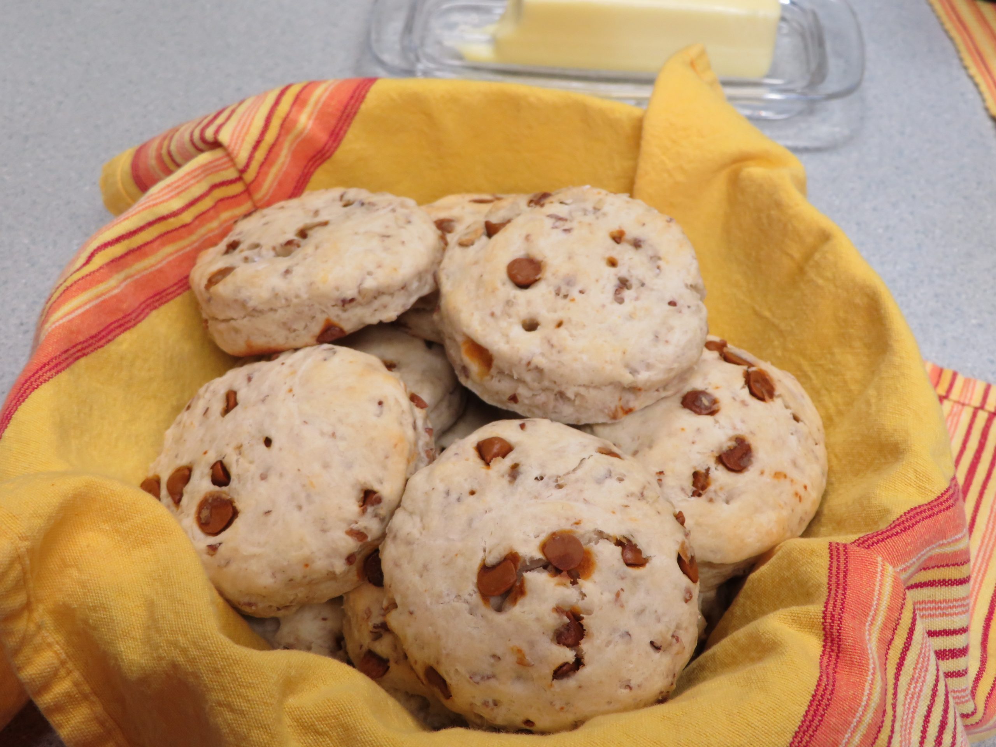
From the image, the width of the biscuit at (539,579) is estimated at 69 millimetres.
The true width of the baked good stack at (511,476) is 142 millimetres.
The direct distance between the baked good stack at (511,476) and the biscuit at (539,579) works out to 26 millimetres.
